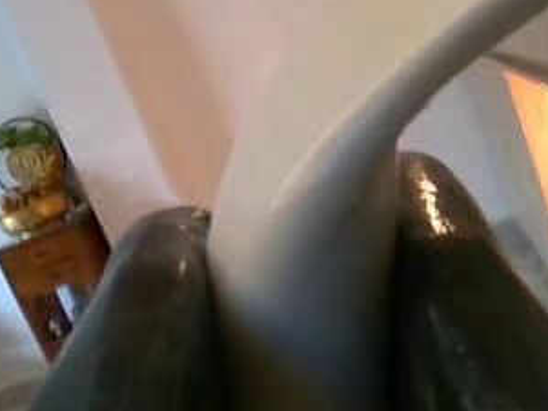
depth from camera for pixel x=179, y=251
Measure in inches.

3.0 inches

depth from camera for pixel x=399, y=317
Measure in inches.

2.8 inches

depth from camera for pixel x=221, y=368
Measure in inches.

2.9 inches

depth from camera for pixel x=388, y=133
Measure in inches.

2.7 inches

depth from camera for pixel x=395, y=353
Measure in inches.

2.9 inches

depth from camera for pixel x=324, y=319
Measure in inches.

2.8 inches

